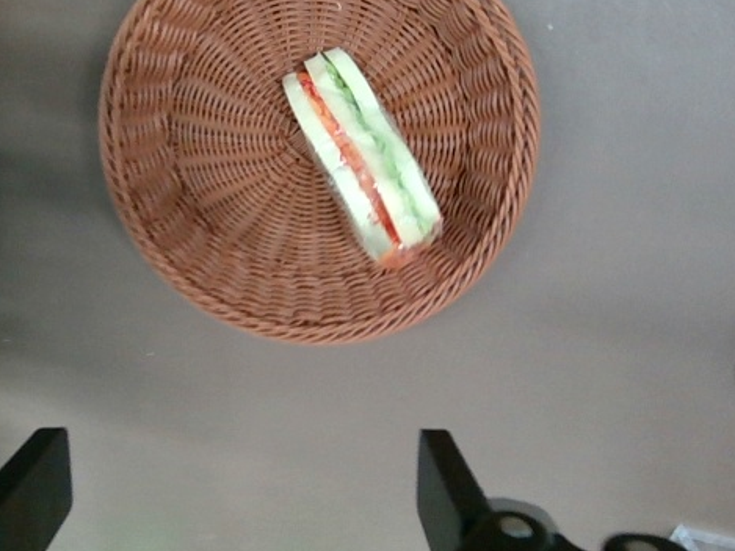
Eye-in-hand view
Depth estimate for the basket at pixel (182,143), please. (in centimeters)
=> ~45.8 centimeters.
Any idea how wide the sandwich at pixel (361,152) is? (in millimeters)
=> ~48 millimeters.
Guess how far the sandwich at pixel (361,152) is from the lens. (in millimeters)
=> ~368 millimeters.
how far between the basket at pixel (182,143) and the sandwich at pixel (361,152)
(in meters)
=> ~0.155 meters.
